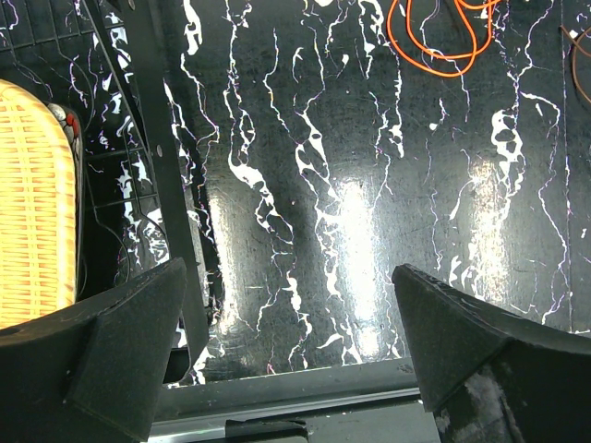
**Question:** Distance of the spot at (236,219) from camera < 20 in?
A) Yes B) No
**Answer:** A

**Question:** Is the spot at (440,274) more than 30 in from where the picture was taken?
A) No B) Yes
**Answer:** A

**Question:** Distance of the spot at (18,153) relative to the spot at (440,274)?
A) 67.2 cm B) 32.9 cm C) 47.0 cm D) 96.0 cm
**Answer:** B

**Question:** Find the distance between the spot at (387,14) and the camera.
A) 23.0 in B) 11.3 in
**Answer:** B

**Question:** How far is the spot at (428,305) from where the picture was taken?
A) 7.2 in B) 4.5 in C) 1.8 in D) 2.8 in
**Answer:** B

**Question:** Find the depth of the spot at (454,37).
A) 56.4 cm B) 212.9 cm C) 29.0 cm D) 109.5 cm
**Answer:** C

